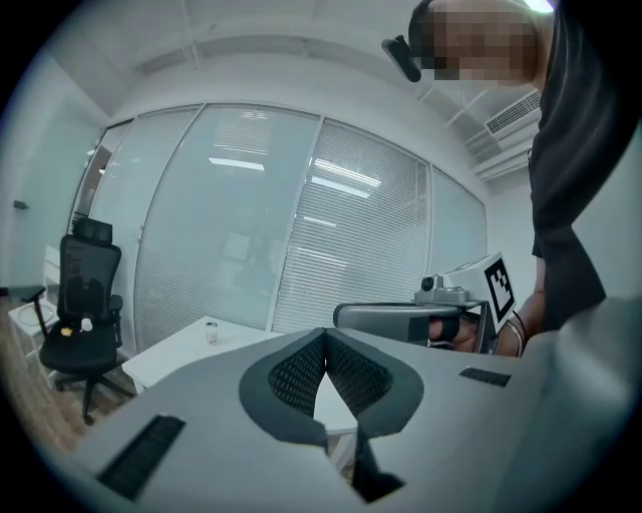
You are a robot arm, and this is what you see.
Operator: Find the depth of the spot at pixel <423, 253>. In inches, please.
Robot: about 41.7 in
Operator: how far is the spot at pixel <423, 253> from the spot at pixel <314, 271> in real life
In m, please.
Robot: about 0.862 m
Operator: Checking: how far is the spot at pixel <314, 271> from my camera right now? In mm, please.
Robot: about 910 mm
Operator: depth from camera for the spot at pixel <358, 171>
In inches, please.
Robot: about 39.6 in
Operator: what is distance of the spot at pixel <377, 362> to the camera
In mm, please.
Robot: about 63 mm
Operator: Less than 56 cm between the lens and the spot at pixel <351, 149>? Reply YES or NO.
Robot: NO
